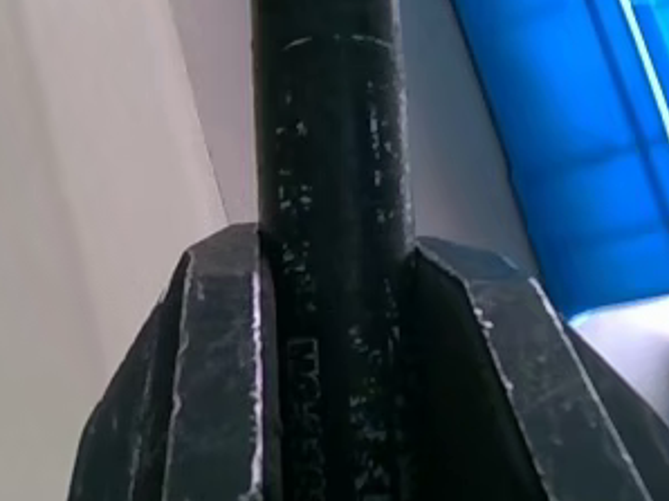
the spot at pixel x=445, y=34 vs the spot at pixel x=364, y=12 nearer camera: the spot at pixel x=364, y=12
range to the spot at pixel x=587, y=129: 41 cm
the spot at pixel x=124, y=430 distance to camera: 6 cm
range to the spot at pixel x=638, y=66: 39 cm
the spot at pixel x=358, y=185 depth (from camera): 9 cm
depth reading for the spot at pixel x=104, y=43: 25 cm
the spot at pixel x=587, y=129 → the spot at pixel x=445, y=34 length: 8 cm
